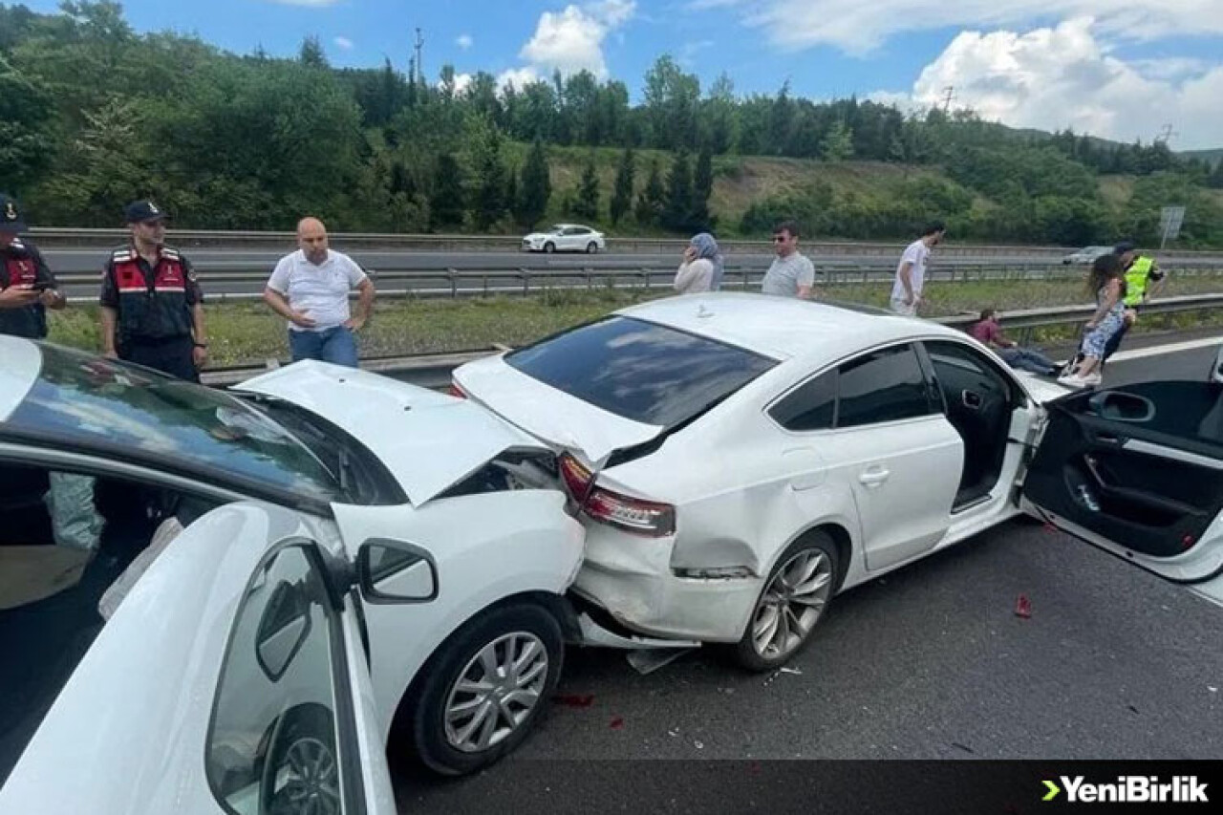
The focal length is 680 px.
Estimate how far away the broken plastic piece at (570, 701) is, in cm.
275.4
